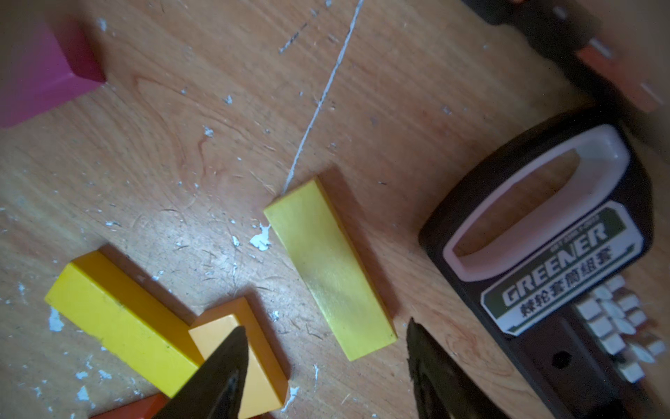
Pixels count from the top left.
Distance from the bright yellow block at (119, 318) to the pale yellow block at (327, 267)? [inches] It comes to 4.6 in.
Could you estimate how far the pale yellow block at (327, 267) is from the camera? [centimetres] About 11.4 cm from the camera.
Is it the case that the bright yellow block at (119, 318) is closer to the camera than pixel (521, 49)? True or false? false
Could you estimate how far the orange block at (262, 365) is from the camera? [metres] 0.127 m.
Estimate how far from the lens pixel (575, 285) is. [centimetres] 11.2 cm, roughly.
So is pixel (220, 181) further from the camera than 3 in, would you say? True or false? true
